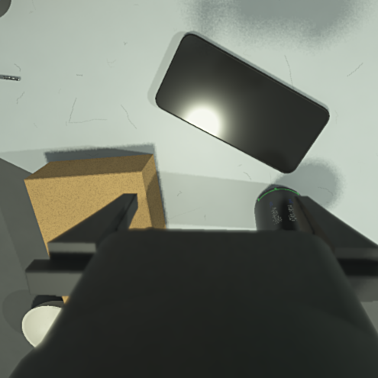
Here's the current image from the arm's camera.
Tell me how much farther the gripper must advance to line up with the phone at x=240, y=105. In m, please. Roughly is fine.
0.17 metres from the fingertips.
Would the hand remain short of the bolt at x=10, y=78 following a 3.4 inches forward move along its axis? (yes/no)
yes
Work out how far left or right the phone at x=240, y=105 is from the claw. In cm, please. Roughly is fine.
From here, 2 centimetres to the right.
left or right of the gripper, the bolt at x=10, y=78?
Left, I think.
